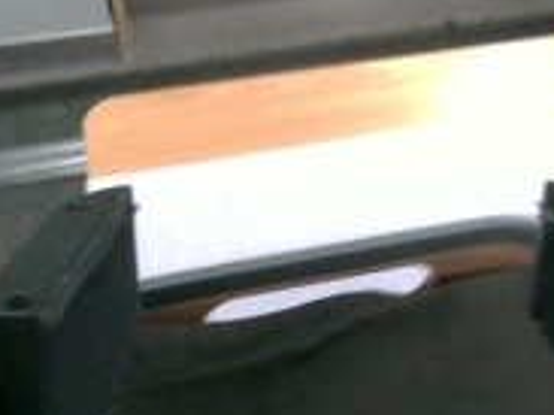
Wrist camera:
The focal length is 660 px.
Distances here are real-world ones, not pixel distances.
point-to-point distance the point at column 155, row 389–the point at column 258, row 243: 15.0 centimeters
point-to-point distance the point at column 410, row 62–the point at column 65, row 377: 44.5 centimeters
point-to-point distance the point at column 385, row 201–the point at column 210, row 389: 19.4 centimeters
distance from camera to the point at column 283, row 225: 34.3 centimeters
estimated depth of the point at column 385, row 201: 35.7 centimeters
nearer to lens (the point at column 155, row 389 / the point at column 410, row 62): the point at column 155, row 389
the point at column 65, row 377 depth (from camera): 6.8 centimeters
